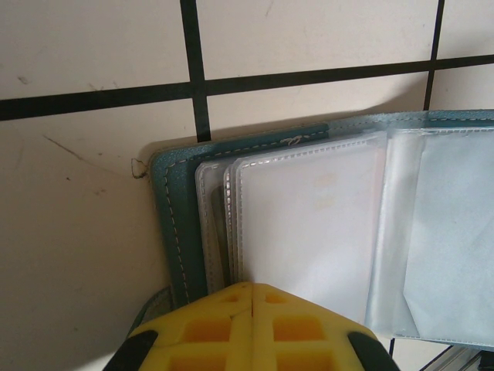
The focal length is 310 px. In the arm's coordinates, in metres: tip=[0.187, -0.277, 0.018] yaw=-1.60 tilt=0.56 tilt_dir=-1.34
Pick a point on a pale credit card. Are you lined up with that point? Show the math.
Pale credit card: at (309, 224)
Going straight down, the gripper lands at: (233, 280)
Offset right in the image ≈ 0.020 m
Offset up in the image ≈ 0.021 m
Image right, in the arm's axes = (cos(yaw), sin(yaw)) = (cos(-1.60), sin(-1.60)) = (-0.029, -1.000)
Image up, in the arm's axes = (-sin(yaw), cos(yaw)) = (1.000, -0.029)
Move = offset right * image right + offset up * image up = 0.020 * (-0.029, -1.000) + 0.021 * (1.000, -0.029) = (0.020, -0.021) m
Goal = tip + move = (0.187, -0.277) + (0.020, -0.021) = (0.207, -0.298) m
Length of the move = sqrt(0.020^2 + (-0.021)^2) = 0.029 m
Lined up (within 0.02 m)? 0.029 >= 0.02, so no
